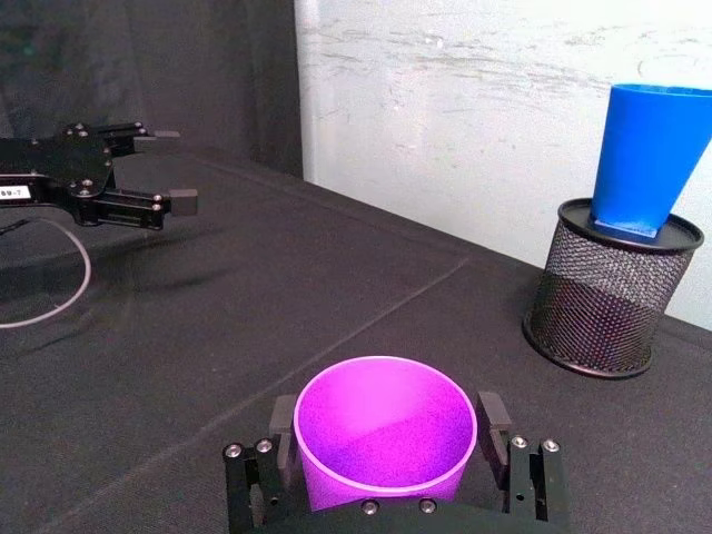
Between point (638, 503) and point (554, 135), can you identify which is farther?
point (554, 135)

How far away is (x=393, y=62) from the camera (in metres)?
0.791

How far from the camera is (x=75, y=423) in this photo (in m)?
0.244

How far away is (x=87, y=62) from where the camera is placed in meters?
0.649

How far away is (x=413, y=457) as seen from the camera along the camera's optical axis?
167 millimetres

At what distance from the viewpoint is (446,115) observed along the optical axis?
2.447 feet

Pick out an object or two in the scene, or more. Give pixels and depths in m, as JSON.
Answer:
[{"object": "purple cup", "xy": [385, 429], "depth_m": 0.170}]

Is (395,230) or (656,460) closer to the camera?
(656,460)

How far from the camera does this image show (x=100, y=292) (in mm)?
361

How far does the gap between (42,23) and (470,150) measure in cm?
64.9

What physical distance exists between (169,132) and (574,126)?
52.6cm

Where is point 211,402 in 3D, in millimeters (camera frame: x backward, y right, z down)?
(-262, -86, 81)

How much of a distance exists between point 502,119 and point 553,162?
10.5 cm

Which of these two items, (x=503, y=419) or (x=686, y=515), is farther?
(x=686, y=515)

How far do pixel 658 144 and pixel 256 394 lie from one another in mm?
276

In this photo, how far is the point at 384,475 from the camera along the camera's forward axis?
17.1cm

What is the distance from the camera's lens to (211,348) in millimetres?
305

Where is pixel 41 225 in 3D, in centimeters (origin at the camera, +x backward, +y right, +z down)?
(-46.4, -33.6, -4.6)
